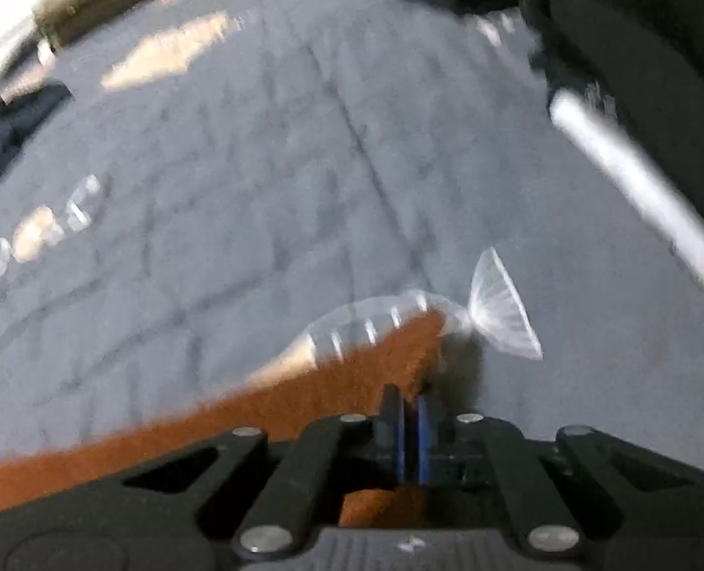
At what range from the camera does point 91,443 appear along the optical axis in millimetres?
205

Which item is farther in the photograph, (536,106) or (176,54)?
(176,54)

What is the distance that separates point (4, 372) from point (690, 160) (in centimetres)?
41.0

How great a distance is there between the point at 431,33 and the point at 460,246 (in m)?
0.230

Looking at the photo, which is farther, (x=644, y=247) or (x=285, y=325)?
(x=285, y=325)

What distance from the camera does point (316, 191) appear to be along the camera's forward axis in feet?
0.900

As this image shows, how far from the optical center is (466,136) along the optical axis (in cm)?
26.2

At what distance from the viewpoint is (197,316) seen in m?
0.247

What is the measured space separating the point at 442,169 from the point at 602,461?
201 mm

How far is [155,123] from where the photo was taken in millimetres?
439

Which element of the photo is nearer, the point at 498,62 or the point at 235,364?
the point at 235,364

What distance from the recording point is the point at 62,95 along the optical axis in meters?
0.674

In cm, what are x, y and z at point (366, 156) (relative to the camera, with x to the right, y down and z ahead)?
(0.8, -7.5, 27.9)

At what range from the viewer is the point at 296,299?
229mm

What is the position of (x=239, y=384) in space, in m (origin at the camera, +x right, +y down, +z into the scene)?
(-0.050, 0.043, 0.211)

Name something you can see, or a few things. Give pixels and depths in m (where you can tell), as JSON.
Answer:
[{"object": "sweater sleeve", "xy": [132, 452]}, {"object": "quilt", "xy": [482, 311], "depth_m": 0.190}]

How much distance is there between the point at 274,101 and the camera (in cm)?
36.8

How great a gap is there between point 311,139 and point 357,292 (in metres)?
0.138
